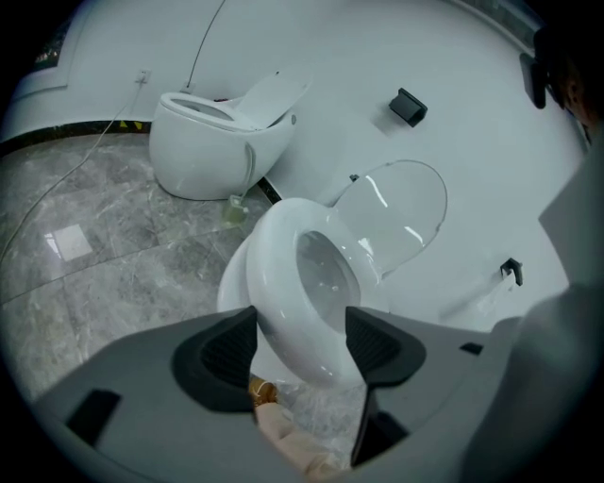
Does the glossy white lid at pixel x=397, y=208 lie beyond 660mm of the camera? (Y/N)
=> N.
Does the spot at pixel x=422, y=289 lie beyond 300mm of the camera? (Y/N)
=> Y.
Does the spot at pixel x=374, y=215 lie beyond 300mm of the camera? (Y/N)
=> Y.
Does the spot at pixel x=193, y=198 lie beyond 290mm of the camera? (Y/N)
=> Y.
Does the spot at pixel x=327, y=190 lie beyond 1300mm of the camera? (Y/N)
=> N.
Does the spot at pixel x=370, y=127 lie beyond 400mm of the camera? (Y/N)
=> Y.
